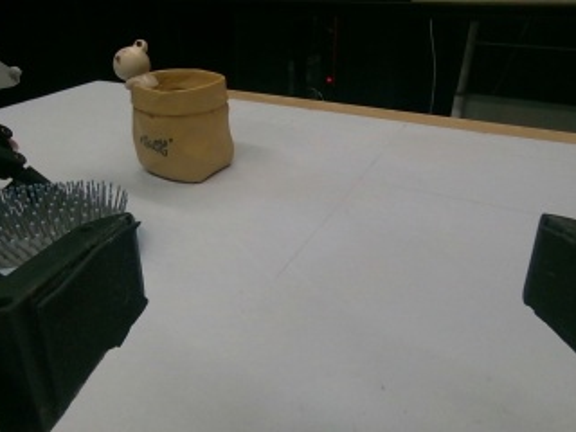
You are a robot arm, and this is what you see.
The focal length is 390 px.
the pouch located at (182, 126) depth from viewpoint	302 mm
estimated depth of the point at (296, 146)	393 mm
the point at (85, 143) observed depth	419 mm
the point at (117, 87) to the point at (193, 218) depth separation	333 mm
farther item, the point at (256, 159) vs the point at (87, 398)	the point at (256, 159)
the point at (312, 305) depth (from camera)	209 mm
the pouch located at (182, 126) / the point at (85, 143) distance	178 mm
